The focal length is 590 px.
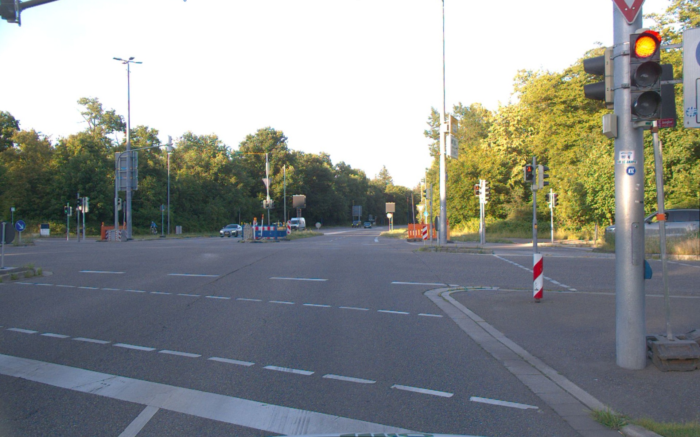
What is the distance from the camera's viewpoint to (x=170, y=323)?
8.31m

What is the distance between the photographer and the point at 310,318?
8659mm

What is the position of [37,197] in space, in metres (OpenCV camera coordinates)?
(-34.83, -1.85, 64.34)

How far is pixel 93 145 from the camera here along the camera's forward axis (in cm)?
7806

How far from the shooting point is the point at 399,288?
40.0ft

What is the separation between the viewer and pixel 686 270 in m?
14.8

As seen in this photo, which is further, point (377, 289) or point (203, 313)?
point (377, 289)

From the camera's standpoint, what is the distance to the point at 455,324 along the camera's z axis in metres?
8.28

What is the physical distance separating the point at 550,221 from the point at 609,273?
34648 mm

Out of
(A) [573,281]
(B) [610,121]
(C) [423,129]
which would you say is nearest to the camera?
(B) [610,121]

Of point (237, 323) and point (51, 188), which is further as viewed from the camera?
point (51, 188)

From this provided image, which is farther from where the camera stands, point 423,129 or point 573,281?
point 423,129

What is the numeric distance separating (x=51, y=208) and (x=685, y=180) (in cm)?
6152

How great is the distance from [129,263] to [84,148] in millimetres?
65197

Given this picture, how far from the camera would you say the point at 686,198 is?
38.2 metres

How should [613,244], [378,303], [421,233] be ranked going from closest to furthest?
[378,303] → [613,244] → [421,233]

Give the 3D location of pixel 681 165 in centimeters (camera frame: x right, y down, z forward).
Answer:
(2176, -315, 3936)

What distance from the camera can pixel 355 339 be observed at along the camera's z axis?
24.0 ft

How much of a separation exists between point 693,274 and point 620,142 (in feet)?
32.0

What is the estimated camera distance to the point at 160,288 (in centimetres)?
1258

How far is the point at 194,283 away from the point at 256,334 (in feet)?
20.7

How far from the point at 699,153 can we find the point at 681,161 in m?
2.09

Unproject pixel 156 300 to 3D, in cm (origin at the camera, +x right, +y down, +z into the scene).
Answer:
(-357, 147, 1055)
